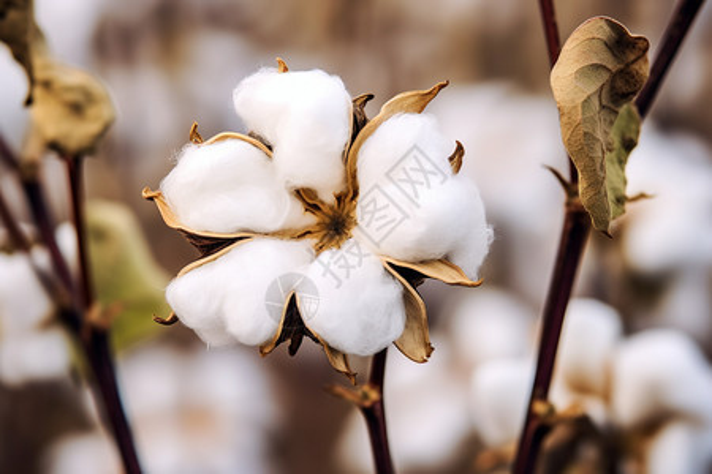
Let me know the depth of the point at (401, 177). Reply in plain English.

In this image, the depth of the point at (401, 177) is roughly 29.3 cm.

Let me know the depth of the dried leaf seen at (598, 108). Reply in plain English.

In this image, the depth of the dried leaf seen at (598, 108) is roughly 30.1 cm.

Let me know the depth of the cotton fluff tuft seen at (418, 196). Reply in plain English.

In this image, the depth of the cotton fluff tuft seen at (418, 196) is roughly 29.1 cm.

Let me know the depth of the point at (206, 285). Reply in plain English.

In this image, the depth of the point at (206, 285) is roughly 29.6 cm.

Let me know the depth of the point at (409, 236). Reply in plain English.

In this image, the depth of the point at (409, 236) is roughly 29.0 cm.

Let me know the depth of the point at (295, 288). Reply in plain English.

In this image, the depth of the point at (295, 288) is roughly 29.7 cm.

